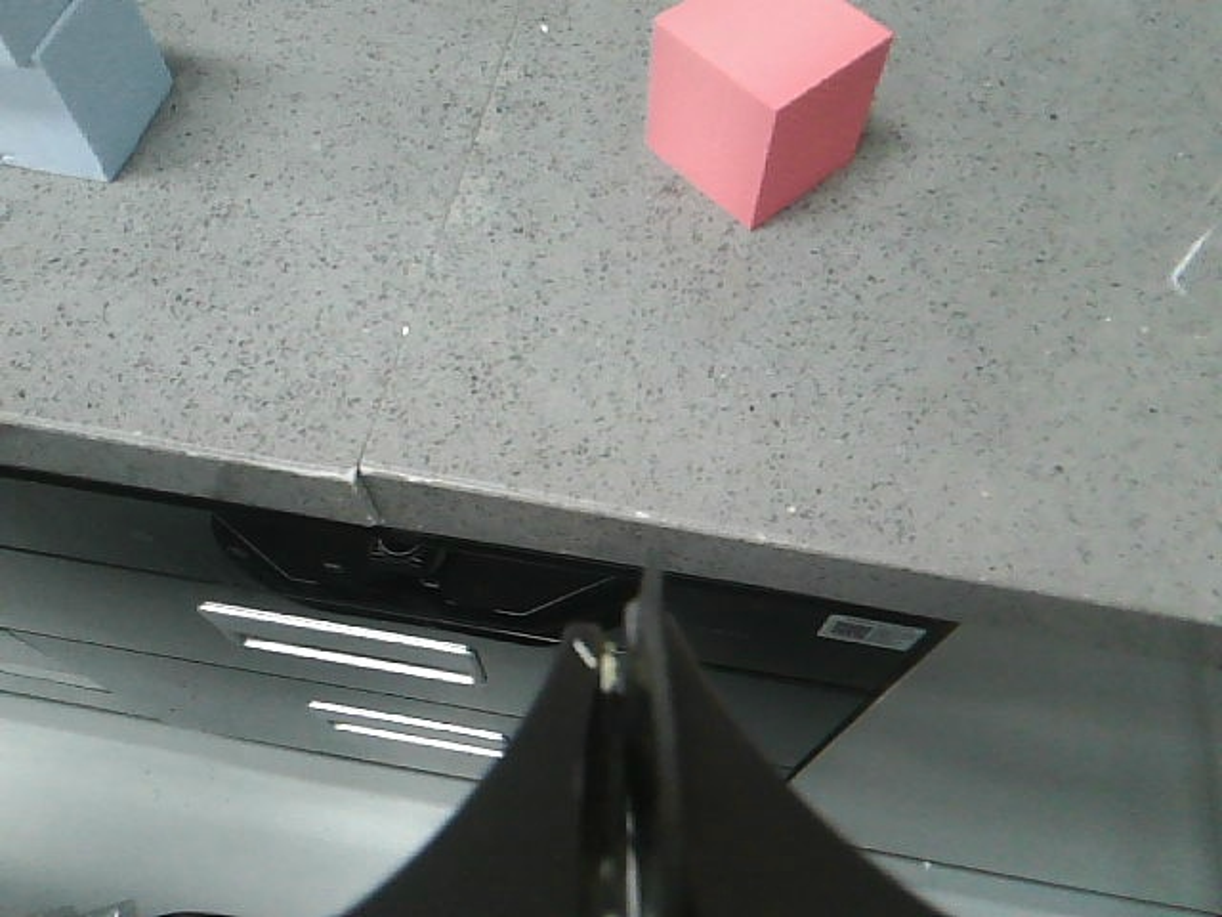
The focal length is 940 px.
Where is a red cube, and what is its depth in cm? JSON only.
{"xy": [760, 85], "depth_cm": 32.1}
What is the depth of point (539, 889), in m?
0.063
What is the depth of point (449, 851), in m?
0.069
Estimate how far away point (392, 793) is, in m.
1.082
